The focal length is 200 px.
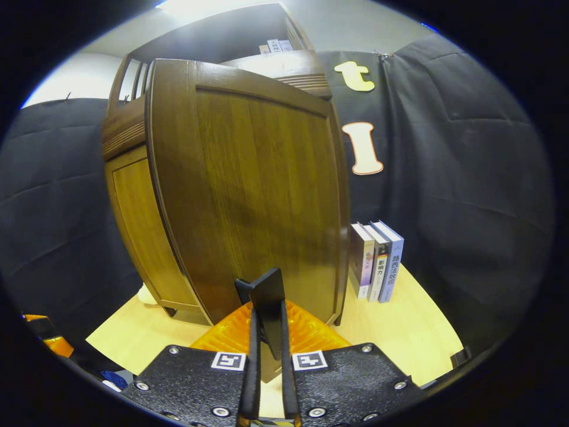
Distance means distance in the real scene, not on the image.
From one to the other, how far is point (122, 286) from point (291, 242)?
1.264 meters

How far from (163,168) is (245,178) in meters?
0.071

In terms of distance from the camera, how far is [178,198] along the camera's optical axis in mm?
110

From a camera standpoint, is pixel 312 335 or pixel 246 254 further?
pixel 246 254

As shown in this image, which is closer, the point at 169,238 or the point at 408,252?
the point at 169,238

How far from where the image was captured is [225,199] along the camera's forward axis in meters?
0.142

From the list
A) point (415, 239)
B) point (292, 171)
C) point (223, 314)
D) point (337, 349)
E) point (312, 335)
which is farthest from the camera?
point (415, 239)

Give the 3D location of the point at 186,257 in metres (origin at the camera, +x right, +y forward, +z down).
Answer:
(-0.067, 0.116, 0.035)

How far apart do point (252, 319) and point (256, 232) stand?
0.088 meters

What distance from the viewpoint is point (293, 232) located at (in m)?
0.217

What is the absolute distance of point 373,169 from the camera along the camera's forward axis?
876mm

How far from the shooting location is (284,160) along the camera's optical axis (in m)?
0.196

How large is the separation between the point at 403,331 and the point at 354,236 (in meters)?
0.372

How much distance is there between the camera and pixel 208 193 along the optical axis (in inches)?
5.11

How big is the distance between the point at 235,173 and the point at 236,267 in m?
0.090

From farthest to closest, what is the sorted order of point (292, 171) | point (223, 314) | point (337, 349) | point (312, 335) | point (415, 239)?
point (415, 239), point (292, 171), point (223, 314), point (312, 335), point (337, 349)

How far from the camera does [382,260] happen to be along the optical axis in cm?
45.2

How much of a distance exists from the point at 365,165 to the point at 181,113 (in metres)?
0.940

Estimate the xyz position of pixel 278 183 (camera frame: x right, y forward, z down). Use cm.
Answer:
(-0.5, 19.1, -3.5)

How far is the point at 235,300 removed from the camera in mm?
149

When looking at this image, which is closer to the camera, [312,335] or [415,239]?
[312,335]

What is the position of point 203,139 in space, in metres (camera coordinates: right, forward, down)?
(-0.059, 0.121, -0.063)

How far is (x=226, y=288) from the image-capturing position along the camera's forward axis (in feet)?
0.469
